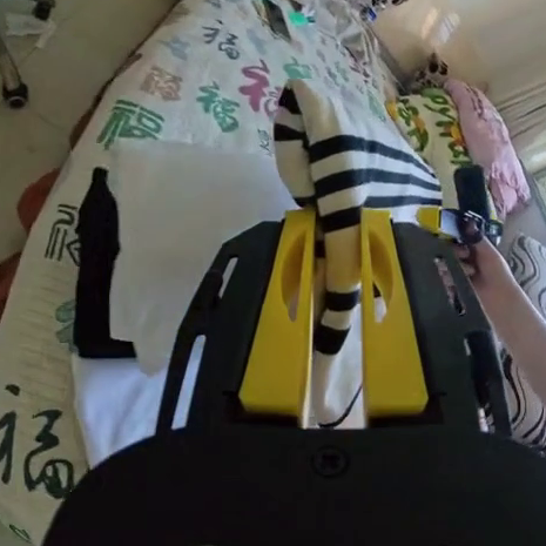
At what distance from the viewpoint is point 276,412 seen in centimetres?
6.9

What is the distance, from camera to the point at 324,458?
5.6 centimetres

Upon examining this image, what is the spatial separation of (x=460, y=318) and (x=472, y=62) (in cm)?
260.1

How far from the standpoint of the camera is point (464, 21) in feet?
4.840

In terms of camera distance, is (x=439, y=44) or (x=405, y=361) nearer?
(x=405, y=361)

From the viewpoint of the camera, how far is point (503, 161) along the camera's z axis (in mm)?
1372

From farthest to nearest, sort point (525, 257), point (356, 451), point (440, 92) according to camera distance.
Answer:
point (440, 92) → point (525, 257) → point (356, 451)

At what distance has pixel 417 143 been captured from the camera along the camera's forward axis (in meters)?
1.463

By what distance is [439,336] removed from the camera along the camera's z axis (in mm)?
72

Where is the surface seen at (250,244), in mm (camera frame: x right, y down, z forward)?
(-7, -9, 106)

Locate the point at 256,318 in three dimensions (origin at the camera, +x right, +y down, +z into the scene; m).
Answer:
(-0.004, 0.012, 0.086)

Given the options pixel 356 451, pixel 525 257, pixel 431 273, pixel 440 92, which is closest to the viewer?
pixel 356 451

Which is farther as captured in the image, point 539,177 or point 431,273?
point 539,177

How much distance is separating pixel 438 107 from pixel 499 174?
541 millimetres

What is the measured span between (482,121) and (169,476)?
78.71 inches

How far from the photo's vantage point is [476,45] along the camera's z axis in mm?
1605

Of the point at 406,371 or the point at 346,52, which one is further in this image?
the point at 346,52

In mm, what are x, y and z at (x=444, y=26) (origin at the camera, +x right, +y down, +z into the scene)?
(1072, -1581, 1525)

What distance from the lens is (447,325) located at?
7.4 cm

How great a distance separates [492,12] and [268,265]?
2513mm

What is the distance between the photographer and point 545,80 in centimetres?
147.6

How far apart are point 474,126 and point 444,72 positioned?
1.763 feet
